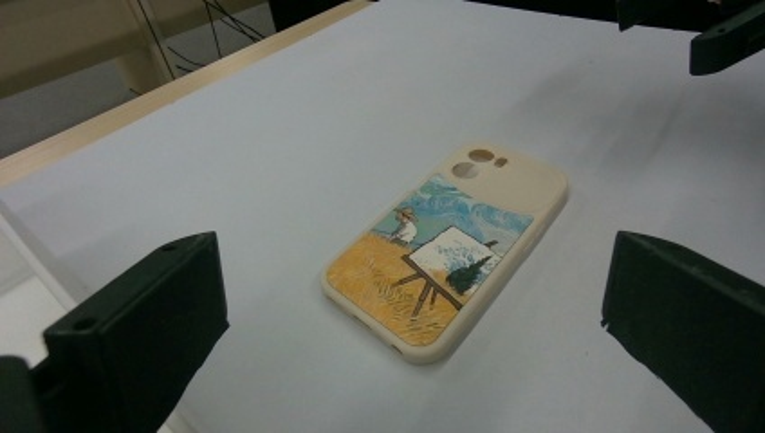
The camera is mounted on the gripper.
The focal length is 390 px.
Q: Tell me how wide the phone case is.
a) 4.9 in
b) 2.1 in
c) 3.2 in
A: c)
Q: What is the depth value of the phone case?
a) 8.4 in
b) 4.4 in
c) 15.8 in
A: a)
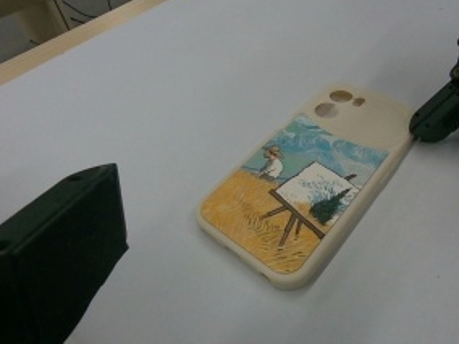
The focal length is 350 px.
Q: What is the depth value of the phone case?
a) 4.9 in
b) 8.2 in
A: b)
